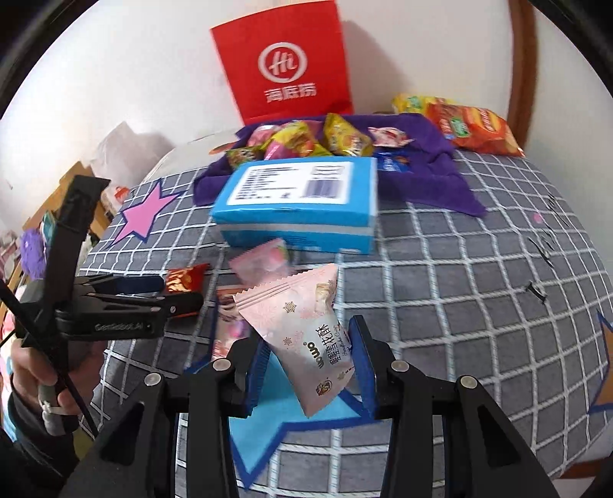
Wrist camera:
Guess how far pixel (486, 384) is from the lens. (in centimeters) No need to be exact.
Around 12 centimeters.
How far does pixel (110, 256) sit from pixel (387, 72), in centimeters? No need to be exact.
I get 67 centimeters.
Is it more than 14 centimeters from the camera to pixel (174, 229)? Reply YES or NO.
YES
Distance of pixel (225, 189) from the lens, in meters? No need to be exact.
Roughly 0.23 meters.
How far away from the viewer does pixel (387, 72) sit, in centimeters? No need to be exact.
Pixel (387, 72) sits about 39 centimeters away.
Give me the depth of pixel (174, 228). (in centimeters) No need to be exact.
Somewhere near 30 centimeters.
